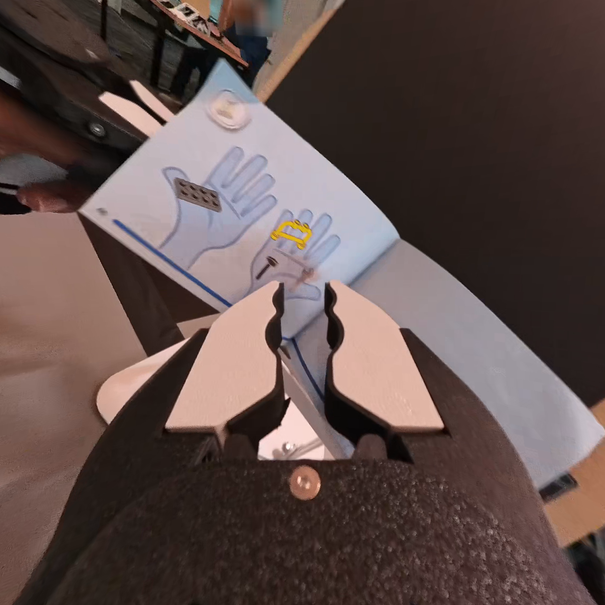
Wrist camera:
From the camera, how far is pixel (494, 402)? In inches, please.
about 5.3 inches
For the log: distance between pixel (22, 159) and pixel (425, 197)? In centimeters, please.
about 22.1 centimeters
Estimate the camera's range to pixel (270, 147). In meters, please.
about 0.154 meters
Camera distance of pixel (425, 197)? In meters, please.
about 0.157 meters
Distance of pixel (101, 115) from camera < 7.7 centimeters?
no
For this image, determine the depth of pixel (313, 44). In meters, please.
about 0.194 meters
